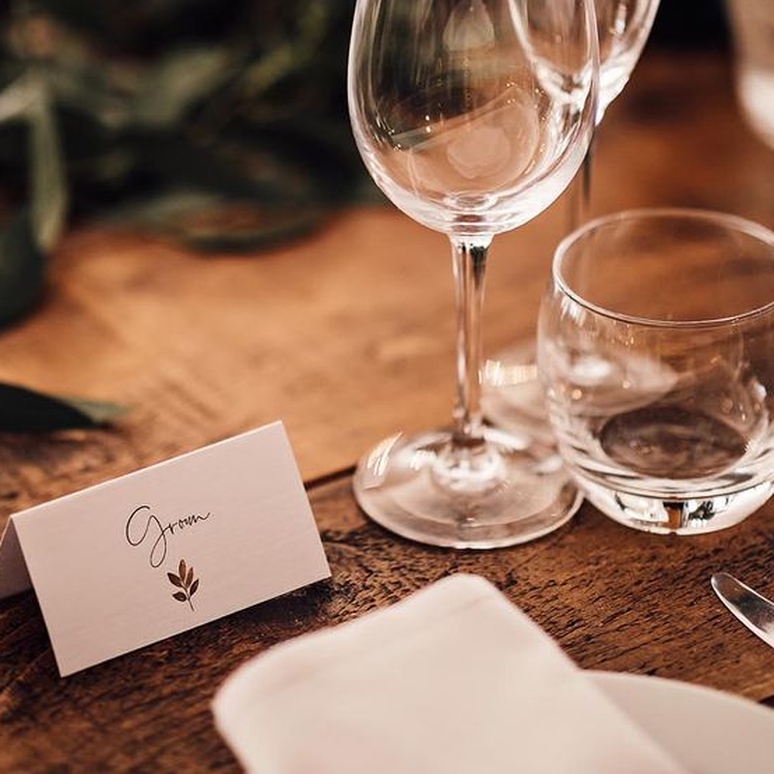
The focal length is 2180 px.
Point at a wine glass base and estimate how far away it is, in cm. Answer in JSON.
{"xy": [465, 495], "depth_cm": 68.6}
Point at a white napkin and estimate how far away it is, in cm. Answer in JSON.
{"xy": [426, 697], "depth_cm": 55.9}
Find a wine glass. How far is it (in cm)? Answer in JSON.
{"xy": [472, 159], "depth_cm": 62.7}
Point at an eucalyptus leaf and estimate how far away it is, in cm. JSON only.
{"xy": [10, 407], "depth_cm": 72.2}
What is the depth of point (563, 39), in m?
0.612
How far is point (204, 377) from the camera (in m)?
0.763
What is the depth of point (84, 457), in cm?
71.6
